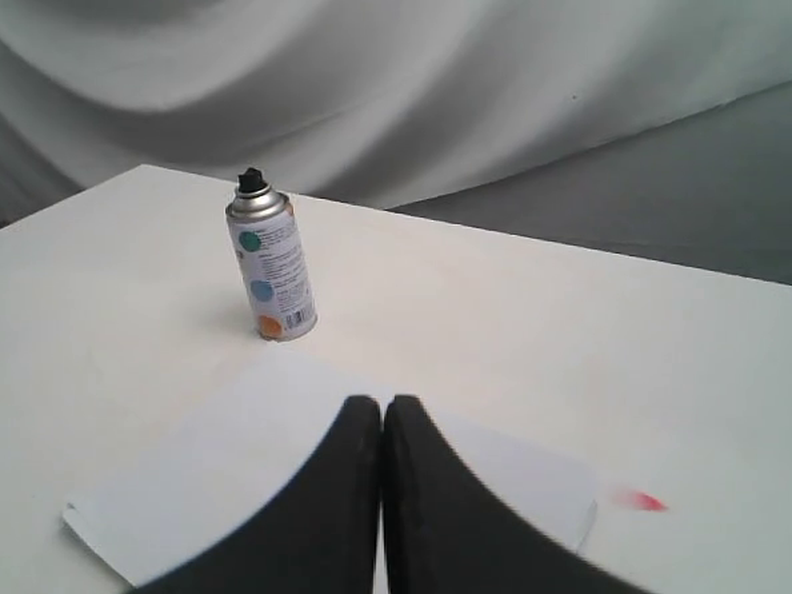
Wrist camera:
How far would my fingertips travel in a straight line to get to the paper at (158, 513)?
=> 39.4 cm.
